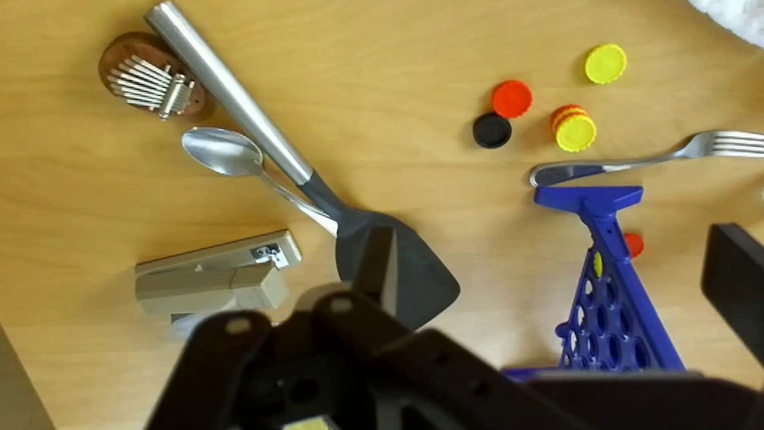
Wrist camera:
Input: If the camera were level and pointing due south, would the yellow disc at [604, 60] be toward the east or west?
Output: West.
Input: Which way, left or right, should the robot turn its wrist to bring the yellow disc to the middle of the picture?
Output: Right.
